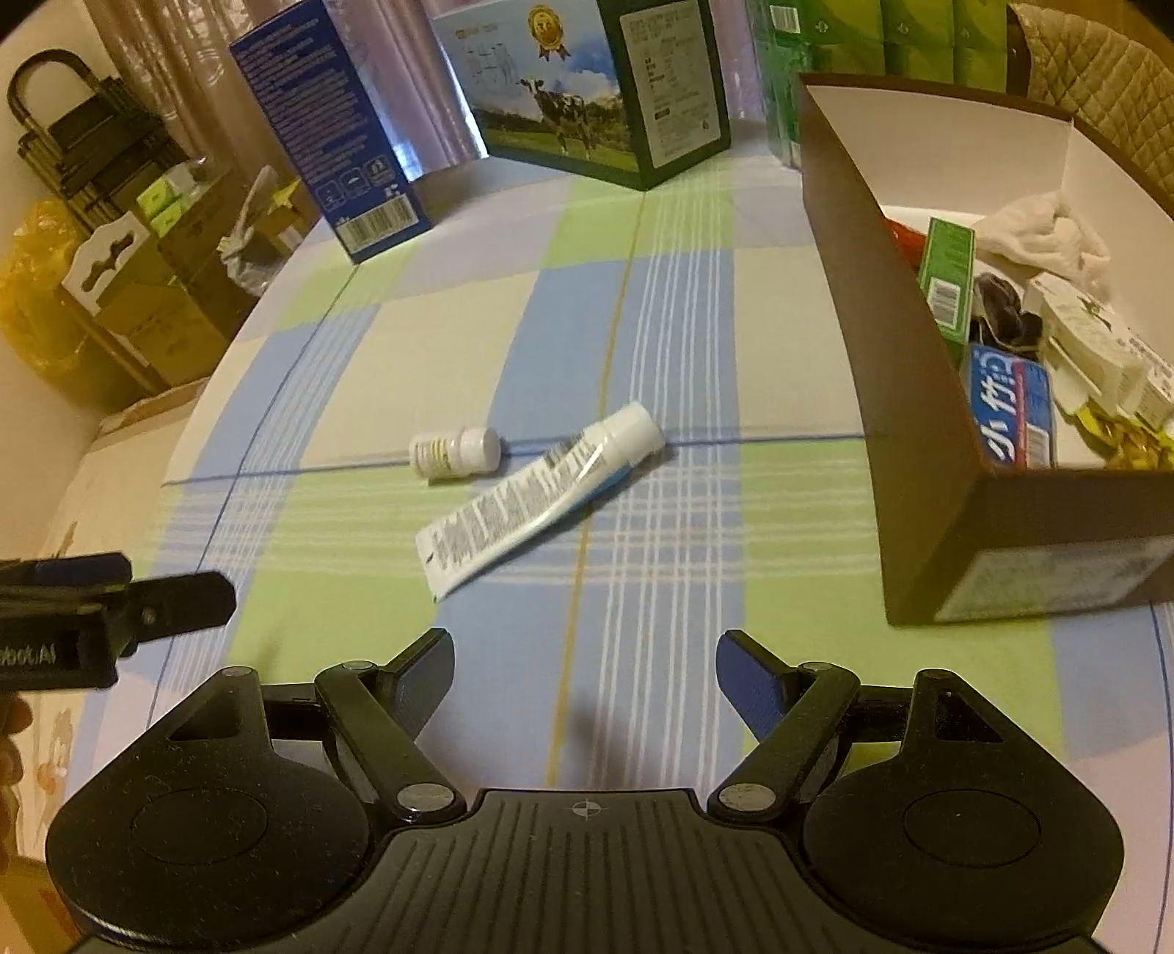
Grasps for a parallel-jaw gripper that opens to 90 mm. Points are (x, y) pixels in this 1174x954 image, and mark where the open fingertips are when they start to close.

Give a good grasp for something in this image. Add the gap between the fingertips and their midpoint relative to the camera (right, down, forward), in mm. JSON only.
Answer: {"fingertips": [[406, 464], [519, 456]], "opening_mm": 74, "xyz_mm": [-72, -28, 307]}

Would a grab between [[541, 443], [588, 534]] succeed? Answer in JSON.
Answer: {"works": true}

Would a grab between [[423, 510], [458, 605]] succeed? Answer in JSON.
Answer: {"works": false, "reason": "slips"}

